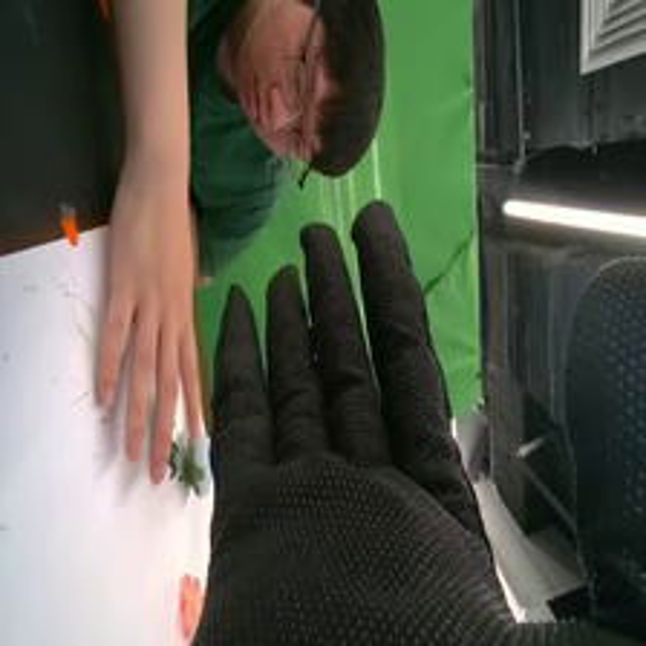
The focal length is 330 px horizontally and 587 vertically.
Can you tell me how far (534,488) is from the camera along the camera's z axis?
3.14m

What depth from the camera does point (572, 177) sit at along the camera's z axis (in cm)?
232.0

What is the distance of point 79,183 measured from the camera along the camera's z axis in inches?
10.36

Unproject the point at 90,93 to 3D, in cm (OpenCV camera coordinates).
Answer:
(-21.7, -11.8, 29.7)

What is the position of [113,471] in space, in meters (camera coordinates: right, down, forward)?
(-0.171, 0.068, 0.260)

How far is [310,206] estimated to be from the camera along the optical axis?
137.9 centimetres

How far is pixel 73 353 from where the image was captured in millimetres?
233

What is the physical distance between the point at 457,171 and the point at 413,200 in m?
0.23

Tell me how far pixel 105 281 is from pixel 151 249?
40mm

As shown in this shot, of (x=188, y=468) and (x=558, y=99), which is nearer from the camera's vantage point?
(x=188, y=468)

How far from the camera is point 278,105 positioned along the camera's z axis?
447 millimetres

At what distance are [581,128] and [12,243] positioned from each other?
9.542 ft

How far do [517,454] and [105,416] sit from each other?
3.63 meters

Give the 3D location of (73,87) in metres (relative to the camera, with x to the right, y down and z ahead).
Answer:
(-0.213, -0.111, 0.273)

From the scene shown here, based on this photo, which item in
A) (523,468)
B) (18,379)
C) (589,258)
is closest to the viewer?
(18,379)

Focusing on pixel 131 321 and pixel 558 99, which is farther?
pixel 558 99

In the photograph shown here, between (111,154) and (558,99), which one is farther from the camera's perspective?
(558,99)

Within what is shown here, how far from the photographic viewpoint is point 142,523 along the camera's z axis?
11.39 inches

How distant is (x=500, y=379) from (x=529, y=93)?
1.52 m

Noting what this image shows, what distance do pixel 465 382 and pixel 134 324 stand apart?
5.515 ft

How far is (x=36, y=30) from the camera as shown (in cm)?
23.9

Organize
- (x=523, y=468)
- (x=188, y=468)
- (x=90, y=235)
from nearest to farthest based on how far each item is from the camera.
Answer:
(x=90, y=235)
(x=188, y=468)
(x=523, y=468)

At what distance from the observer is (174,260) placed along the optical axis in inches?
12.25
